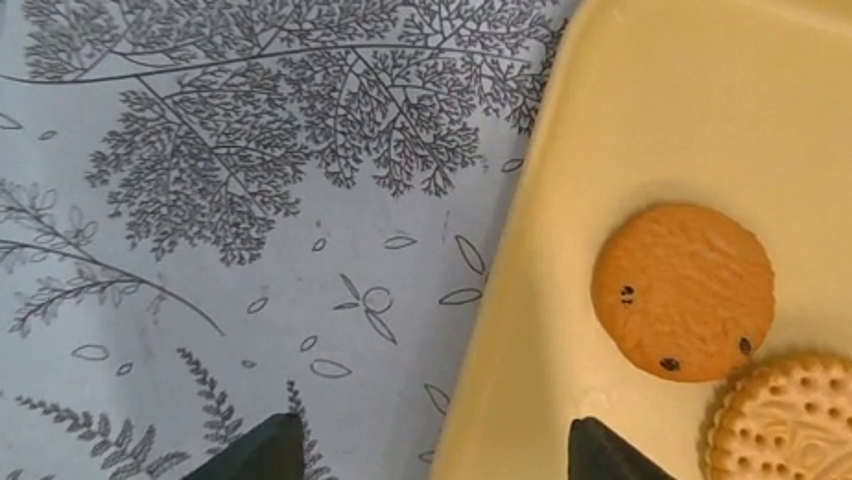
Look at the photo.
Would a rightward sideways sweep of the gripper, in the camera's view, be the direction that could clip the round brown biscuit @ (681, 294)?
Yes

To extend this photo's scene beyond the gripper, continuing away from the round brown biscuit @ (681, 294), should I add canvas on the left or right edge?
Left

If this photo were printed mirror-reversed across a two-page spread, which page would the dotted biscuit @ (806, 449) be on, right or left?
Left

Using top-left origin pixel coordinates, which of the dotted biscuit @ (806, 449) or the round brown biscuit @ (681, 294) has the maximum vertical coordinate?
The dotted biscuit

